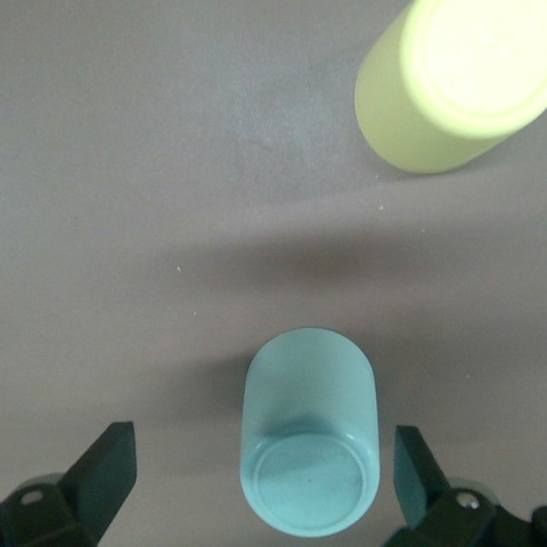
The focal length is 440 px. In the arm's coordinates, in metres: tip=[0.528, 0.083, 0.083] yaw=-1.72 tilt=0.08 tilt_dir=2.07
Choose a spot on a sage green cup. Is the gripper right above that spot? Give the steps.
Sage green cup: at (309, 445)
Spot straight below the gripper: (272, 418)
Error right in the picture ≈ 0.015 m
Error up in the picture ≈ -0.007 m
Picture right, in the arm's axes = (cos(yaw), sin(yaw)) = (cos(-1.72), sin(-1.72)) = (-0.149, -0.989)
Picture up, in the arm's axes = (-sin(yaw), cos(yaw)) = (0.989, -0.149)
Move = error right × picture right + error up × picture up = 0.015 × (-0.149, -0.989) + (-0.007) × (0.989, -0.149) = (-0.009, -0.014) m
New position = tip + move = (0.528, 0.083) + (-0.009, -0.014) = (0.519, 0.069) m
Length of the move = √((-0.009)² + (-0.014)²) = 0.017 m
Lined up (within 0.02 m)? 0.017 < 0.02, so yes
